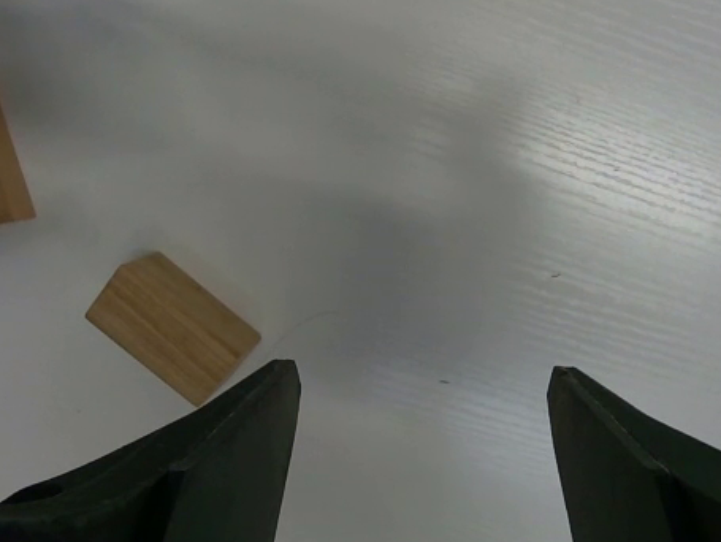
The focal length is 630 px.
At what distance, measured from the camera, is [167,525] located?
0.259ft

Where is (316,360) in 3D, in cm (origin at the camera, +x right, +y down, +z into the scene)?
(-1.9, 4.0, 27.8)

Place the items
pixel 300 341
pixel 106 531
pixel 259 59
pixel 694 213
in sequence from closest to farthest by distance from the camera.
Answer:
pixel 106 531, pixel 694 213, pixel 259 59, pixel 300 341

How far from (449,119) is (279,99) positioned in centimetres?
6.8

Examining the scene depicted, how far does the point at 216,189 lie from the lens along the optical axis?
270 millimetres

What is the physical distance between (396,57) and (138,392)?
0.189 metres

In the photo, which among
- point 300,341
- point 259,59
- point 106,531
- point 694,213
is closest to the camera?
point 106,531

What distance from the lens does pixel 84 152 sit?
10.93 inches

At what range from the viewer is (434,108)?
0.246 metres

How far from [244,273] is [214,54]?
89 mm

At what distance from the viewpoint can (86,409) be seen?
1.003ft

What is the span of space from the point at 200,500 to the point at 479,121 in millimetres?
191

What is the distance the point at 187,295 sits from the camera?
267 millimetres

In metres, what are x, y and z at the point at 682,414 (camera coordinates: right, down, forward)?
(0.138, 0.062, 0.252)

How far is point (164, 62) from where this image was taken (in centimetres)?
26.3

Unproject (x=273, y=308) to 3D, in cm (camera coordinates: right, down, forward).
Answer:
(-3.7, 1.6, 27.6)

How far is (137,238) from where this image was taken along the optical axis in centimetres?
28.2

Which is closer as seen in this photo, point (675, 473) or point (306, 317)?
point (675, 473)

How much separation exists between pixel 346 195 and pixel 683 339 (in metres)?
0.152

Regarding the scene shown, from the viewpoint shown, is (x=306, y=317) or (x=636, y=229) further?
(x=306, y=317)

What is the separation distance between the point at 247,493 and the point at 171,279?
0.563ft

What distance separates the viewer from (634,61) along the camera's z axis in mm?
227

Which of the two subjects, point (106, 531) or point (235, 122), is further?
point (235, 122)
